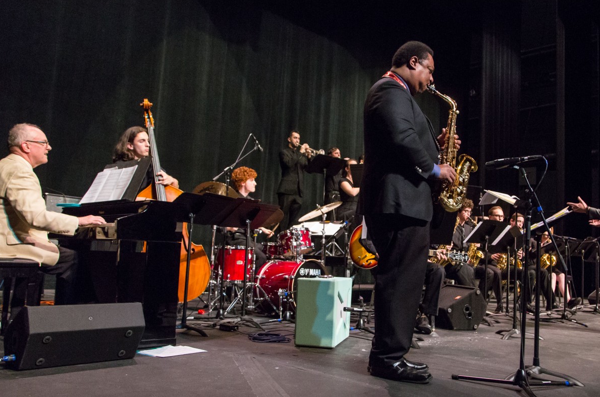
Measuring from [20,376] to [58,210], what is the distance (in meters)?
3.44

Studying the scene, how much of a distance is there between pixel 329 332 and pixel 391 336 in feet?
3.66

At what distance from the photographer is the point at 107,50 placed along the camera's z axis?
805 centimetres

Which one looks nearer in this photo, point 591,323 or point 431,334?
point 431,334

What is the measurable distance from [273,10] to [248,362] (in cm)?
841

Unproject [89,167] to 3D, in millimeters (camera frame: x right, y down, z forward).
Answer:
(-2998, -440, 7808)

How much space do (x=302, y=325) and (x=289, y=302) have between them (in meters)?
1.63

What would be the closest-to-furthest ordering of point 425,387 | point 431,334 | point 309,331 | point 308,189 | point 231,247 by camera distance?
point 425,387
point 309,331
point 431,334
point 231,247
point 308,189

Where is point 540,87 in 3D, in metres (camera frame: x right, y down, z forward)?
(7.21, -3.32, 15.69)

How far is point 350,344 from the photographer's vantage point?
411 cm

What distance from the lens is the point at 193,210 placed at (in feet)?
12.9

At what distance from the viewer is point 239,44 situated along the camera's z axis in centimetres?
971

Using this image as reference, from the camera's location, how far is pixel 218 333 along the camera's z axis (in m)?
4.38

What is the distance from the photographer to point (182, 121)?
8.92 m

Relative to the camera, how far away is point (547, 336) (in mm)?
4874

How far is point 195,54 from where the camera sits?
9100 millimetres

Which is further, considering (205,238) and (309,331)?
(205,238)

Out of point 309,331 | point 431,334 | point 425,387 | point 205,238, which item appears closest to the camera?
point 425,387

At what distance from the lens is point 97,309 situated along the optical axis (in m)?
3.02

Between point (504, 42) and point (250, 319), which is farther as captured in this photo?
point (504, 42)

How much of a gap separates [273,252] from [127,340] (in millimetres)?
3573

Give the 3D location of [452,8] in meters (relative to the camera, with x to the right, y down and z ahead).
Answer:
(3.85, -4.79, 13.25)

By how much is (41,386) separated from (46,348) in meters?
0.32
